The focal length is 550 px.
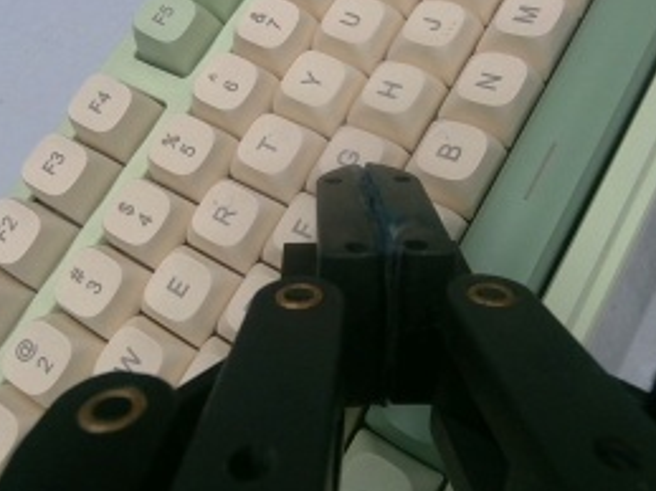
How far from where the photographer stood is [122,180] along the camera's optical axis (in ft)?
0.45

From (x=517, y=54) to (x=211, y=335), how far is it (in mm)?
91

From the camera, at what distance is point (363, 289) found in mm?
83

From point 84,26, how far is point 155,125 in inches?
4.04

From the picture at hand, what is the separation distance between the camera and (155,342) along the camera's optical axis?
0.378 feet

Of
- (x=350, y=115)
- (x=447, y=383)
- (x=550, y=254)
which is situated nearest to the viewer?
(x=447, y=383)

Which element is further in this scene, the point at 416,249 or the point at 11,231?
the point at 11,231

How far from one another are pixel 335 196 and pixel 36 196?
0.276ft

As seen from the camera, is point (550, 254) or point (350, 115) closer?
point (550, 254)

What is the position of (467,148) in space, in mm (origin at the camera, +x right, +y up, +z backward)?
(29, 20, -112)

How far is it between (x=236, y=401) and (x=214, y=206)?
2.80 inches

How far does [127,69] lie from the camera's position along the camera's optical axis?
5.96 inches

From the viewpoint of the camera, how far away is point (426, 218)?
0.09 meters

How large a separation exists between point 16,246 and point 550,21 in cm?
13.1

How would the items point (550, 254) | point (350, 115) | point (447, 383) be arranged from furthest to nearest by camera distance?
point (350, 115) > point (550, 254) > point (447, 383)

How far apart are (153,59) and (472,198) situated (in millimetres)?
94

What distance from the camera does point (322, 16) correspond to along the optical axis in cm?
13.9

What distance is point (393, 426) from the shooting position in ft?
0.29

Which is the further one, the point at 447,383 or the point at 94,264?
the point at 94,264

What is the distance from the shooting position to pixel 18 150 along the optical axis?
0.645ft

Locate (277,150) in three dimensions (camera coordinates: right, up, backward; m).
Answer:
(-0.011, 0.022, -0.125)

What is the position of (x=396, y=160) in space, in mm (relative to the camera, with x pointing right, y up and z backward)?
(15, 19, -120)

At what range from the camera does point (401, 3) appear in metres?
0.13
